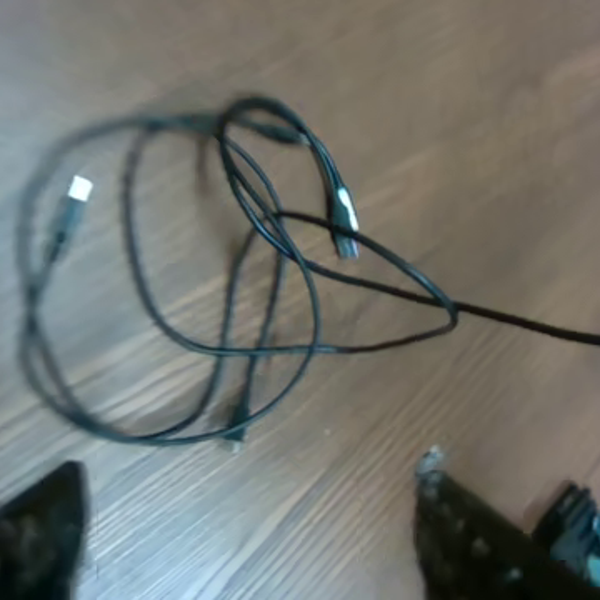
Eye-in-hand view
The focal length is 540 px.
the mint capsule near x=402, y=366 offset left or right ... no mint capsule visible
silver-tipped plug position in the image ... x=77, y=187
